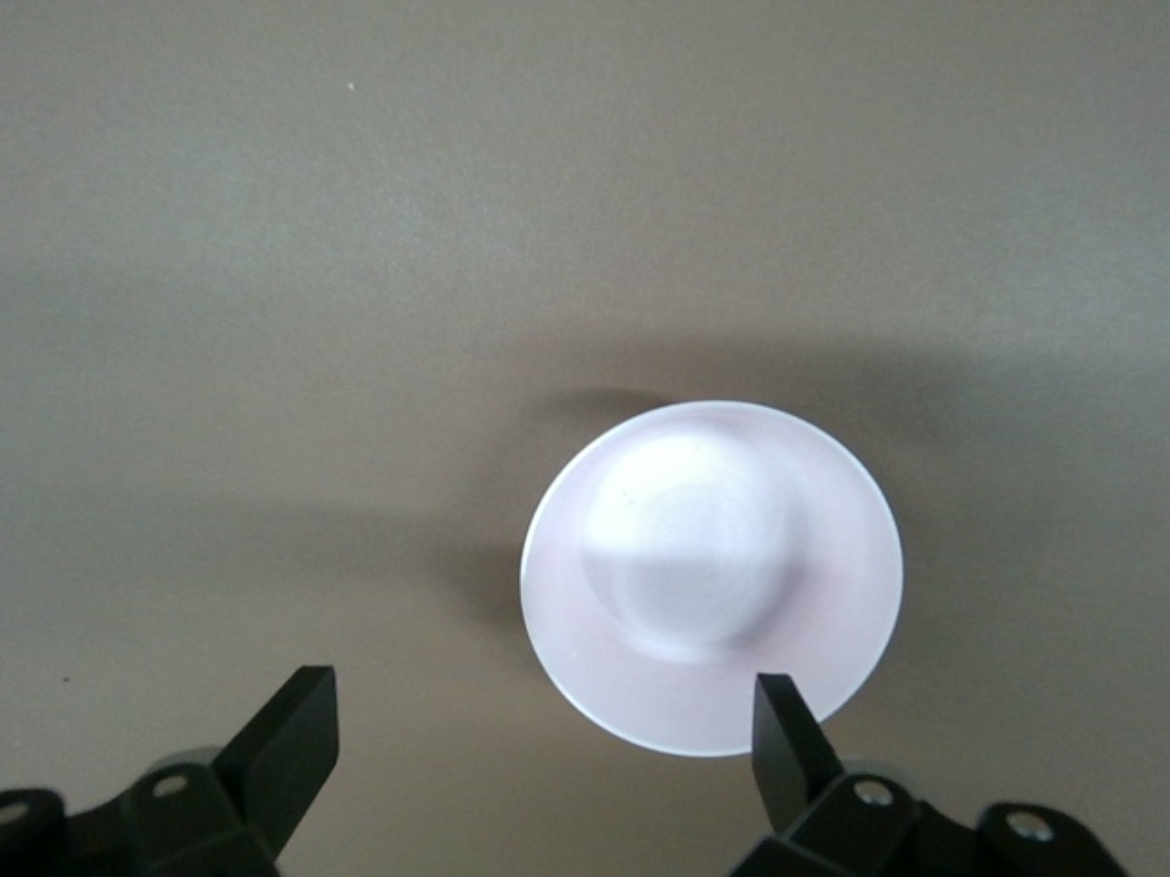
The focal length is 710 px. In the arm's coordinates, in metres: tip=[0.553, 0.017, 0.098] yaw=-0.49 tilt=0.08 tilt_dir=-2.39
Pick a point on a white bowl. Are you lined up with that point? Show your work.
White bowl: pixel (713, 547)
Going straight down, the gripper lands at: (567, 584)
Error right in the image: about 0.053 m
Error up in the image: about 0.008 m
Image right, in the arm's axes = (cos(yaw), sin(yaw)) = (cos(-0.49), sin(-0.49)) = (0.882, -0.471)
Image up, in the arm's axes = (-sin(yaw), cos(yaw)) = (0.471, 0.882)
Move = error right * image right + error up * image up = 0.053 * (0.882, -0.471) + 0.008 * (0.471, 0.882) = (0.051, -0.018) m
Target = tip + move = (0.553, 0.017) + (0.051, -0.018) = (0.604, -0.001) m
Distance to move = sqrt(0.051^2 + (-0.018)^2) = 0.054 m
Lined up (within 0.02 m)? 0.054 >= 0.02, so no
